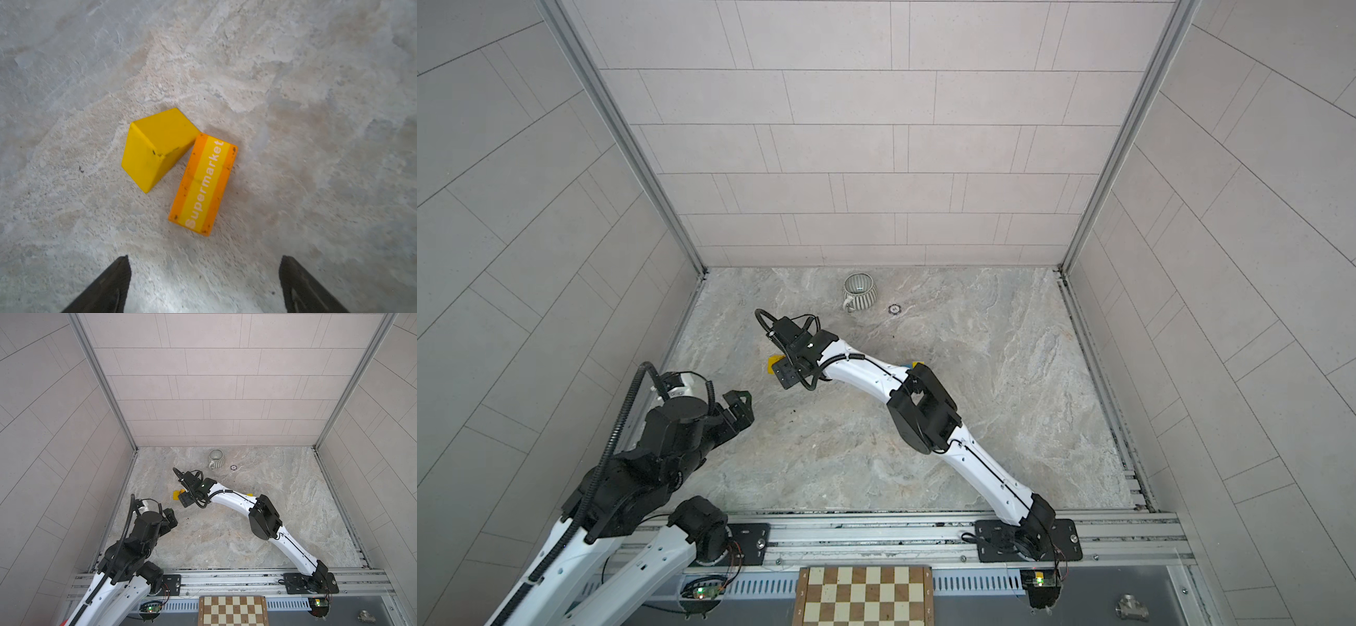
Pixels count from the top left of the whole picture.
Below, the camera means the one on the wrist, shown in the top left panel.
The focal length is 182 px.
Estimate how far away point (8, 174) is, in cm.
13.8
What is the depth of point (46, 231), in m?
0.132
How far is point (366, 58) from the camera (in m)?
0.130
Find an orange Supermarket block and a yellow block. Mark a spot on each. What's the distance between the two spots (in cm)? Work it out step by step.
Orange Supermarket block: at (203, 185), depth: about 11.3 cm
Yellow block: at (155, 149), depth: about 10.5 cm
Gap across the image: about 3.5 cm
Depth gap = 11.3 - 10.5 = 0.8 cm
Total distance = sqrt(gap across the image^2 + depth gap^2) = sqrt(3.5^2 + 0.8^2) = 3.6 cm
